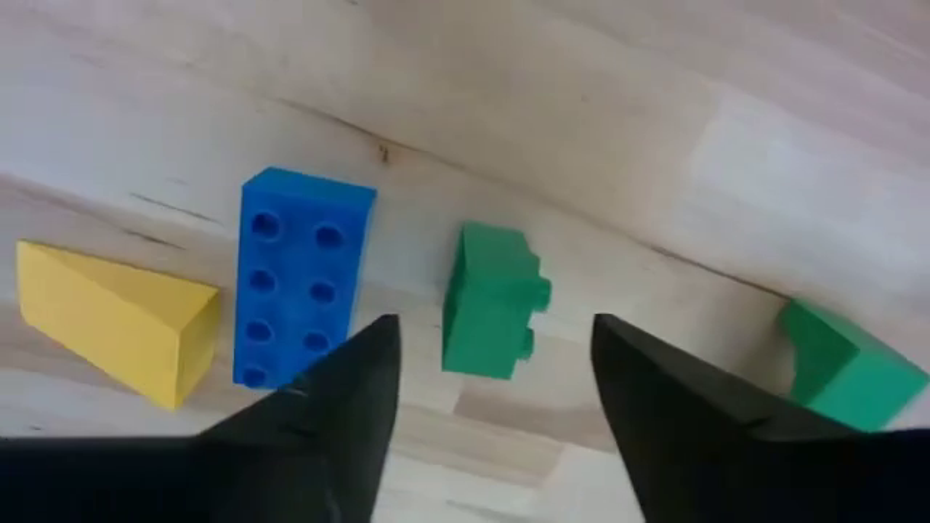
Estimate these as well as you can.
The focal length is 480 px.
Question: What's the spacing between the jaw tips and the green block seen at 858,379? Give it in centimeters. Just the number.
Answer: 11.2

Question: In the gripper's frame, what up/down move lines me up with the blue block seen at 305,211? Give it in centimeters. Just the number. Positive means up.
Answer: 2.5

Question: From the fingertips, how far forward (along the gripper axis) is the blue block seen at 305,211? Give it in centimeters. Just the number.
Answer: 2.0

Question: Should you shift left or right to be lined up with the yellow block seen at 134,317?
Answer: left

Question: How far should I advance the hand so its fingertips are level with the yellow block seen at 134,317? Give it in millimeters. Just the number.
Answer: 22

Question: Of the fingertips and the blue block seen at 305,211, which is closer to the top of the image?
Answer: the blue block seen at 305,211

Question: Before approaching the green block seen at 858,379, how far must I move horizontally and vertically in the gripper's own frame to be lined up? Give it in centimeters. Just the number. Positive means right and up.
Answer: (10.6, -2.7)

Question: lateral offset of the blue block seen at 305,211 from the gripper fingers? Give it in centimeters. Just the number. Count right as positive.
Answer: -5.0

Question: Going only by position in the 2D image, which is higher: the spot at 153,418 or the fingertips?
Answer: the fingertips

